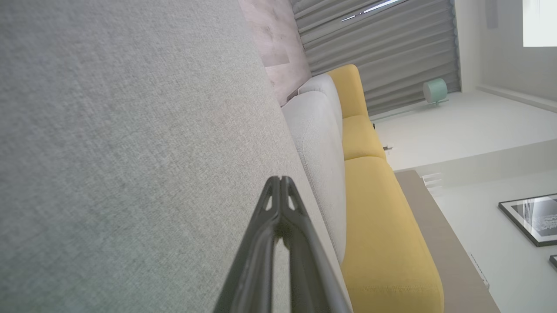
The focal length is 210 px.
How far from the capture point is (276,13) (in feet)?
6.983

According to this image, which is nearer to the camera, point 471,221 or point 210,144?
point 210,144

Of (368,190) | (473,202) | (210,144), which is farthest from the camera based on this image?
(473,202)

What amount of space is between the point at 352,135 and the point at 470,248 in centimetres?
126.0

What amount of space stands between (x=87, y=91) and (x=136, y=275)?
0.342ft

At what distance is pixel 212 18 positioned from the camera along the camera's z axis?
0.805 feet

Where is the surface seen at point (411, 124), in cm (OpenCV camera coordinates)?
(165.0, -51.1, 259.5)

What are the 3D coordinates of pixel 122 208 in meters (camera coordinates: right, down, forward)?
(-0.086, 0.024, 0.114)

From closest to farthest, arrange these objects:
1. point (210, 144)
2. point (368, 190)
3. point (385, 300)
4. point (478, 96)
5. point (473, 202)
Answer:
point (210, 144)
point (385, 300)
point (368, 190)
point (473, 202)
point (478, 96)

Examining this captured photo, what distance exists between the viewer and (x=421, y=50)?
9.567ft

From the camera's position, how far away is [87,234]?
0.099m

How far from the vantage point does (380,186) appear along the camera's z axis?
4.140 ft

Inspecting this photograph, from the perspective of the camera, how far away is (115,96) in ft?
0.403

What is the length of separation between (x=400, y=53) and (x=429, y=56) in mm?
395

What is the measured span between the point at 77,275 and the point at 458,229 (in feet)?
6.290

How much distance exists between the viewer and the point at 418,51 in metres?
2.932

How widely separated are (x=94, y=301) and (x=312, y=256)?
0.364ft

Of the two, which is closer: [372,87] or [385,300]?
[385,300]

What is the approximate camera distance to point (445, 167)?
1.729m

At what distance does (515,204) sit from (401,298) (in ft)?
4.536

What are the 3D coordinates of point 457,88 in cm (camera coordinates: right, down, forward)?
(262.7, -114.1, 301.9)

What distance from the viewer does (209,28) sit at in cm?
23.2

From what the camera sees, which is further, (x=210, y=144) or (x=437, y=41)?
(x=437, y=41)
